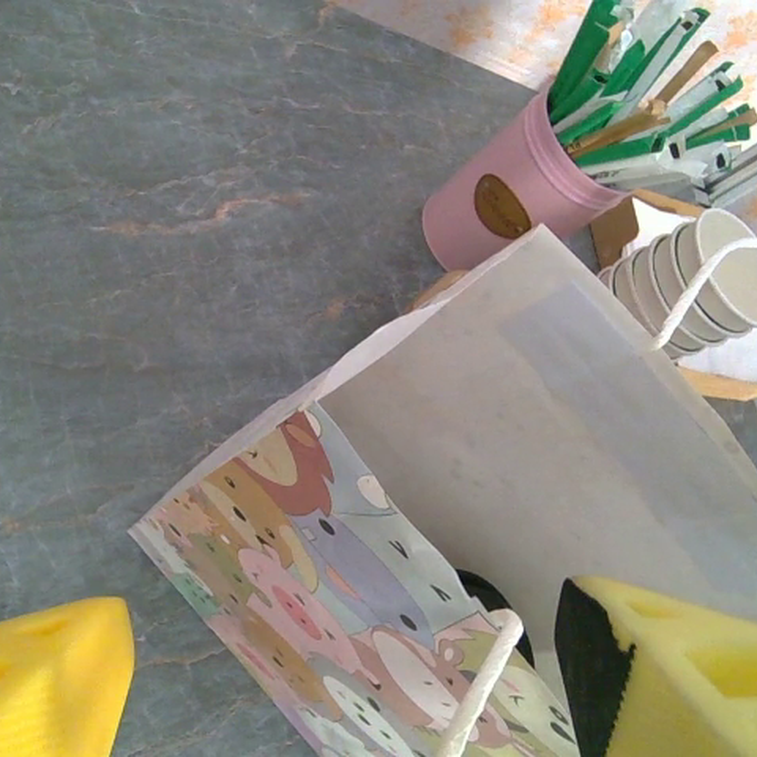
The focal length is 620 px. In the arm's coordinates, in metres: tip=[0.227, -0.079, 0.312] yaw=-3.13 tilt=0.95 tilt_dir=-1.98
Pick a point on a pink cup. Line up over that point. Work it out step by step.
Pink cup: at (522, 180)
Where the gripper would land: (79, 626)
Gap right in the image ≈ 0.254 m
Gap up in the image ≈ 0.309 m
Image right, in the arm's axes = (cos(yaw), sin(yaw)) = (cos(-3.13), sin(-3.13)) = (-1.000, -0.012)
Image up, in the arm's axes = (-sin(yaw), cos(yaw)) = (0.012, -1.000)
Move = gap right × image right + gap up × image up = 0.254 × (-1.000, -0.012) + 0.309 × (0.012, -1.000) = (-0.250, -0.312) m
Target = tip + move = (0.227, -0.079) + (-0.250, -0.312) = (-0.023, -0.391) m
Length of the move = √((-0.250)² + (-0.312)²) = 0.400 m
Lined up before the move (within 0.02 m)? 0.400 ≥ 0.02, so no
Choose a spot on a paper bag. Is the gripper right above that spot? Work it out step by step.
Paper bag: at (508, 432)
Where the gripper would land: (79, 626)
Gap right in the image ≈ 0.150 m
Gap up in the image ≈ 0.080 m
Image right, in the arm's axes = (cos(yaw), sin(yaw)) = (cos(-3.13), sin(-3.13)) = (-1.000, -0.012)
Image up, in the arm's axes = (-sin(yaw), cos(yaw)) = (0.012, -1.000)
Move = gap right × image right + gap up × image up = 0.150 × (-1.000, -0.012) + 0.080 × (0.012, -1.000) = (-0.149, -0.082) m
Target = tip + move = (0.227, -0.079) + (-0.149, -0.082) = (0.078, -0.161) m
Length of the move = √((-0.149)² + (-0.082)²) = 0.170 m
Lined up (within 0.02 m)? 0.170 ≥ 0.02, so no
